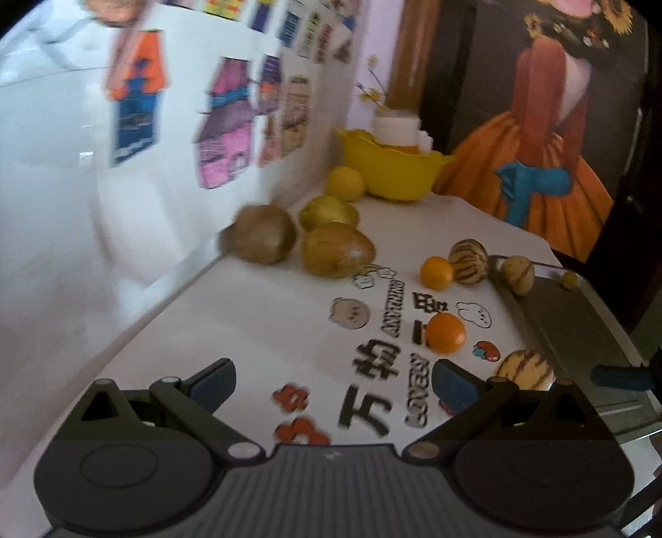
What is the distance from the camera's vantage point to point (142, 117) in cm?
13.3

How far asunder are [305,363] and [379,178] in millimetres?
369

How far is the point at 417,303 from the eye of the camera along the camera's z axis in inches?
11.19

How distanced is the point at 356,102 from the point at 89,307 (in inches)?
22.47

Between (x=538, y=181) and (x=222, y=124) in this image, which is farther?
(x=538, y=181)

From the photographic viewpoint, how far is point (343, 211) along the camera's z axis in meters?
0.326

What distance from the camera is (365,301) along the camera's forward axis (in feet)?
0.887

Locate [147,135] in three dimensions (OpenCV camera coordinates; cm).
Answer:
(-11.3, -9.1, 14.3)

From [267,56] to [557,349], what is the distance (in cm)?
40.5

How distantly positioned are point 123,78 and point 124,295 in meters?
0.136

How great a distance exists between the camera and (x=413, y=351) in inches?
9.04

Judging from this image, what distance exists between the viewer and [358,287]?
0.941ft

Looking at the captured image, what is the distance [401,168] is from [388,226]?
4.31 inches

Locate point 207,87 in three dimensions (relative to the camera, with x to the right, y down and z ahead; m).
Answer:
(-0.090, -0.143, 0.172)

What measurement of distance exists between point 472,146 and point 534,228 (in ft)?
1.042

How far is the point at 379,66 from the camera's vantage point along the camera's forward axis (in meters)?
0.508

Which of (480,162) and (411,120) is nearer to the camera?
(411,120)

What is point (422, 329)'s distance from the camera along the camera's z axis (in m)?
0.253

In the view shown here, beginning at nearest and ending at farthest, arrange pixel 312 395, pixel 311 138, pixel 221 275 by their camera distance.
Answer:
pixel 312 395, pixel 221 275, pixel 311 138

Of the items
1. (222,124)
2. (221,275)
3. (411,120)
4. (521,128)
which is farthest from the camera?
(521,128)

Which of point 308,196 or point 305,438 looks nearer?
point 305,438

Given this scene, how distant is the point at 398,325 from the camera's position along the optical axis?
253 millimetres

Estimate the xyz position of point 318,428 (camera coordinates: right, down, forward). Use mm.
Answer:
(-9, 81, 163)
